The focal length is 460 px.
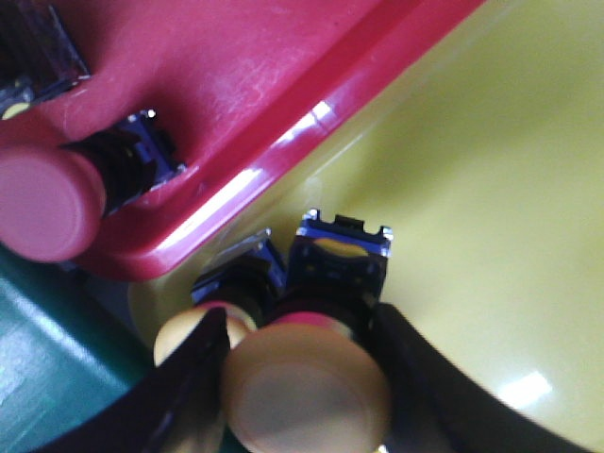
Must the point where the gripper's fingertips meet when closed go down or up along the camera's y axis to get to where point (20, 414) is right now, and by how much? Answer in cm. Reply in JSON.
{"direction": "down", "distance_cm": 4.5}

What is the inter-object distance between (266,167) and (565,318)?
15.9 centimetres

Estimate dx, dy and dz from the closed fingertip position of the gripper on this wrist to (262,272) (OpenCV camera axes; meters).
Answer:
(-0.018, -0.008, 0.076)

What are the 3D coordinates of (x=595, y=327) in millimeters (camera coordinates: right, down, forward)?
(139, 52, 220)

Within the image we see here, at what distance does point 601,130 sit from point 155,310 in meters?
0.208

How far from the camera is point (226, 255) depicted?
21.6cm

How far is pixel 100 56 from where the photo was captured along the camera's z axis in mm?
202

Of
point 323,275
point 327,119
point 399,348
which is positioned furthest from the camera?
point 327,119

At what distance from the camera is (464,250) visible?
215 mm

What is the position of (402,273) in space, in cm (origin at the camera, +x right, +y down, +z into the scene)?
(4.9, 2.7, 22.1)

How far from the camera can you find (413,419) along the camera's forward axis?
3.17 inches

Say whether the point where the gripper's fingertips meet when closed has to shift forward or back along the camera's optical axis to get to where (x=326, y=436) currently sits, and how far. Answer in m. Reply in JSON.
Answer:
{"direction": "back", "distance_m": 0.024}

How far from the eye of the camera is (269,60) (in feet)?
0.640

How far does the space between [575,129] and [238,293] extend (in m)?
0.153

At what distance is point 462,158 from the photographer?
20.2 centimetres

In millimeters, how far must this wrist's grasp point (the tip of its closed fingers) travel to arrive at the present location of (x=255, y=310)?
61

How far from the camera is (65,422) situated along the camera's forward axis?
0.593ft

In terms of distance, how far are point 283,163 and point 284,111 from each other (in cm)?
2.2

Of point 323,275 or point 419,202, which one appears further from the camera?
point 419,202

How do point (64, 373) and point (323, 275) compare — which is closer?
point (323, 275)

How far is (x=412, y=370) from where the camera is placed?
8.3 centimetres

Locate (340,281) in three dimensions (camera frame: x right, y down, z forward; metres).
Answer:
(0.012, 0.019, 0.132)

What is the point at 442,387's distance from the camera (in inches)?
3.03

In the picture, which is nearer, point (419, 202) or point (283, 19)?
point (283, 19)

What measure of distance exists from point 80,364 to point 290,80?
138 millimetres

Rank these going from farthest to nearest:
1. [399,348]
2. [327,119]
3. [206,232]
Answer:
[206,232]
[327,119]
[399,348]

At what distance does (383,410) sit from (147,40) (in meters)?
0.174
